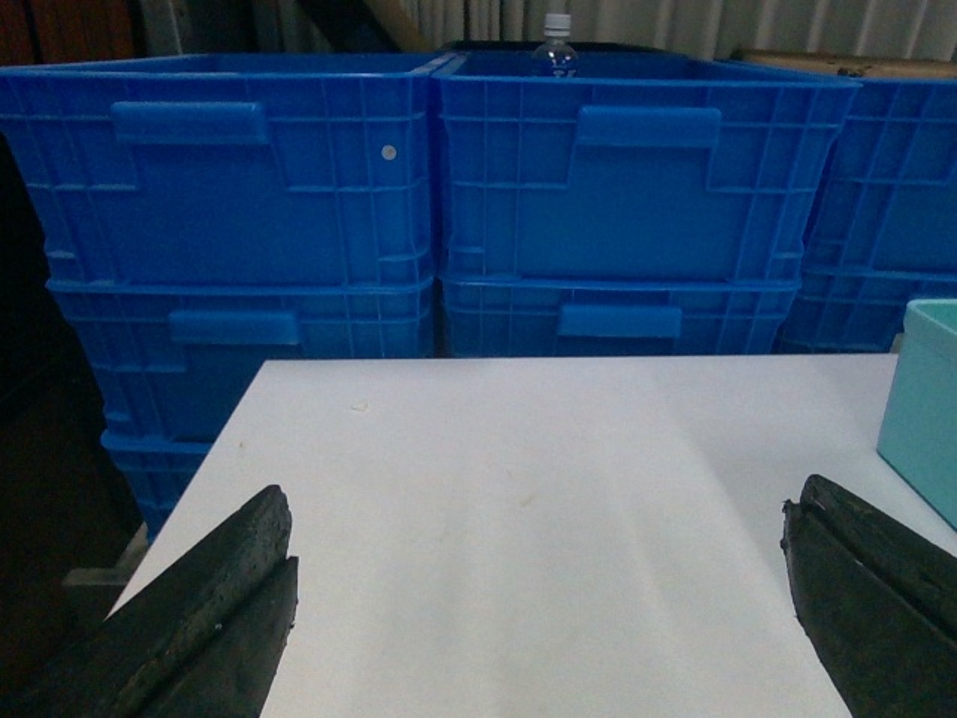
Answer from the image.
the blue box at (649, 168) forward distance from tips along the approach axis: 40.7 cm
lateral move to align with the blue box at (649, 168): right 11.6 cm
